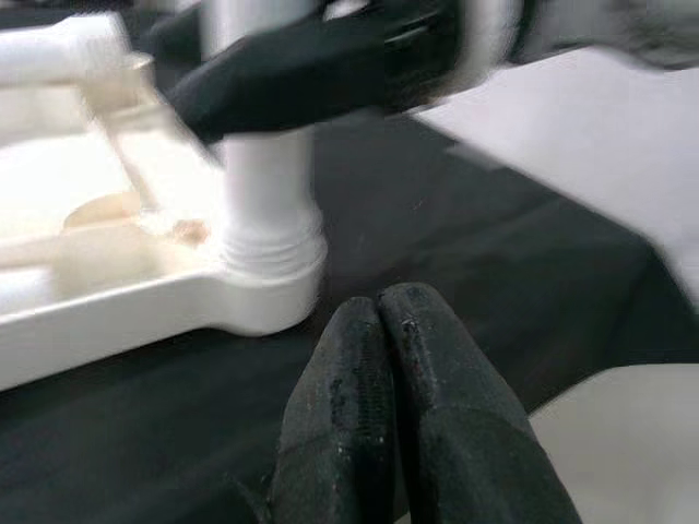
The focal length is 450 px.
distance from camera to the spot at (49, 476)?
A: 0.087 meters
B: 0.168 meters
B
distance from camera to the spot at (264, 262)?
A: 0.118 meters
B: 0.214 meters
B
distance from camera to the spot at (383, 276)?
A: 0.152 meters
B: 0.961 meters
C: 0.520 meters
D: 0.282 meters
D
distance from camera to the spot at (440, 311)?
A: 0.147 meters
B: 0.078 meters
B
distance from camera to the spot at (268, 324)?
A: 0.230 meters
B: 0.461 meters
A
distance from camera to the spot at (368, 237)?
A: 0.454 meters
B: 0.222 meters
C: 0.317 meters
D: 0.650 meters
C
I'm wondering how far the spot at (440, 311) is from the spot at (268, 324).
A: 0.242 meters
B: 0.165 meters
B
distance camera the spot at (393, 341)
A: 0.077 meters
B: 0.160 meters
A
